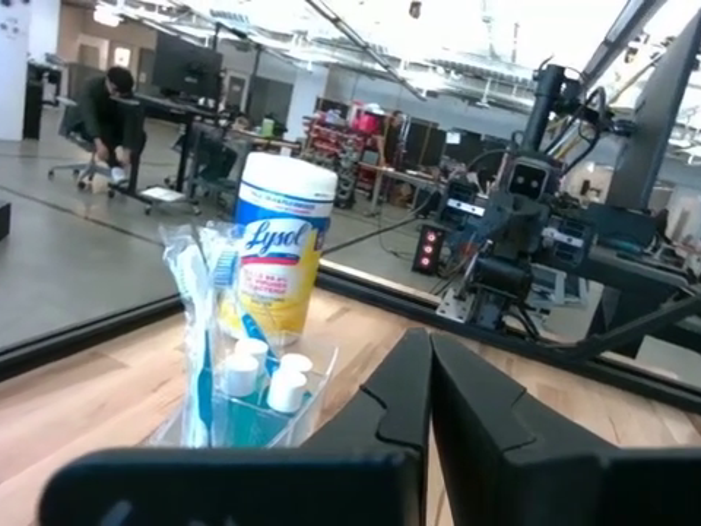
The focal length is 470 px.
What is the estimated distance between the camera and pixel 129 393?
1.216 ft

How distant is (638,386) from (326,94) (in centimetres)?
469.3

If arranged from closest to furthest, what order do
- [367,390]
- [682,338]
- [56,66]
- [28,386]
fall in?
[367,390] < [28,386] < [682,338] < [56,66]

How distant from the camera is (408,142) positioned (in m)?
4.484

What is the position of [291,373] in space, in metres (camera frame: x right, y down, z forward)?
(-0.037, 0.070, 0.303)

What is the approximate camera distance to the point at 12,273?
2376 millimetres

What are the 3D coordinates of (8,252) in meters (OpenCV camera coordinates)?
(-1.779, -0.057, 2.582)

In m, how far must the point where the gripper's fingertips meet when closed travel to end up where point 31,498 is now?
0.281

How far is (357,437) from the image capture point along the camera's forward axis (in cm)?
6.0

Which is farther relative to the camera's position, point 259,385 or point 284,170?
point 284,170

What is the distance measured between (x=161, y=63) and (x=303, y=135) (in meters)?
1.380

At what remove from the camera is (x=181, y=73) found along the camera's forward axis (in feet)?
12.259

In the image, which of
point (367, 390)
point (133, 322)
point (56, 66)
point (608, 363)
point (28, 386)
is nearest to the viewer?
point (367, 390)

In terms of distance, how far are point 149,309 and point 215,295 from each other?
232mm

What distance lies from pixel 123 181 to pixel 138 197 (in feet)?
0.577

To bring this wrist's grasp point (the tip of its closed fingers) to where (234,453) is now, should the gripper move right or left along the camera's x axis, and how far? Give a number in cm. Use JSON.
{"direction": "left", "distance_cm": 2.7}

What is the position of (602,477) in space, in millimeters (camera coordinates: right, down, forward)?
(19, 16, 35)

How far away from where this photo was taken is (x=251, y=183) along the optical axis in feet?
1.683

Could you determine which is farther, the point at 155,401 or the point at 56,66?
the point at 56,66

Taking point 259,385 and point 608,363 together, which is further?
point 608,363

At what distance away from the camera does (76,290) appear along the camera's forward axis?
2.324 m

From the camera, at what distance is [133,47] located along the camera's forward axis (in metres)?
4.492

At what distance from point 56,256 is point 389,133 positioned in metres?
2.938

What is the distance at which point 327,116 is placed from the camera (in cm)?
452.1

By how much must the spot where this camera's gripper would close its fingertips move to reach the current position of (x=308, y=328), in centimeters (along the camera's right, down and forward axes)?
(-6.2, 5.0, 40.7)

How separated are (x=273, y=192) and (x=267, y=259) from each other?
71mm

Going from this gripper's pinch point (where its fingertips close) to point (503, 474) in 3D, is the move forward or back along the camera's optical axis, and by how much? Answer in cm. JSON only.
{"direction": "back", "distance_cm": 5.2}
